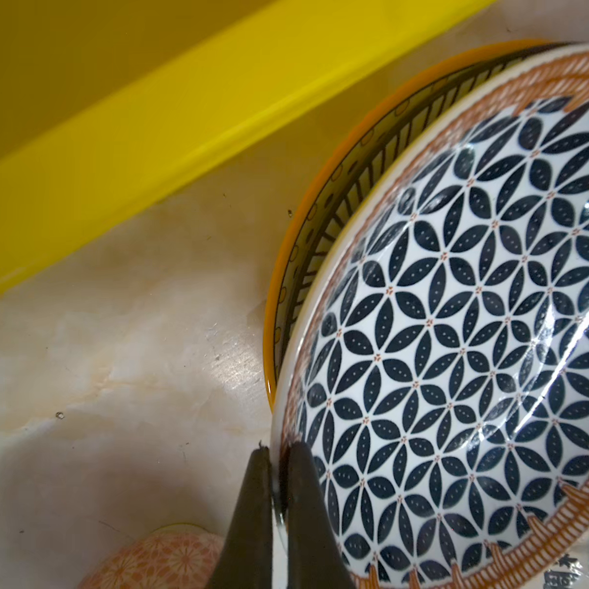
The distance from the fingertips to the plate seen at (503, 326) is 13 cm.
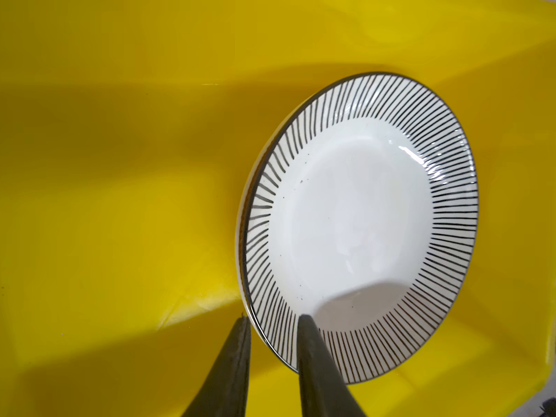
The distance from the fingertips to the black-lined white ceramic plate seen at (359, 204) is 13 cm.
